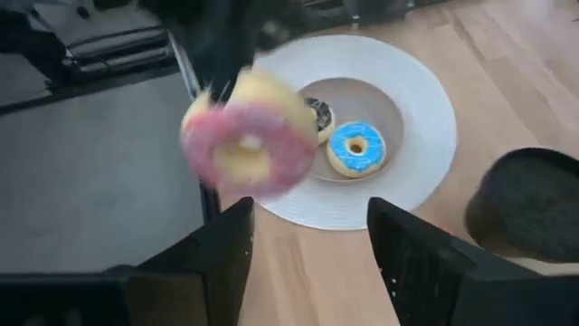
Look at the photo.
Input: Are both of these false from the camera's view: 'the donut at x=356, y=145 is left of the gripper' and 'the gripper is right of the donut'?
Output: yes
Input: Pulling the black pot at x=523, y=205 toward the side edge of the photo it's closest to: right or left?
Output: right
Input: If the next step is backing off from the donut, which way, left or right in the camera image, should the gripper head?
Output: left
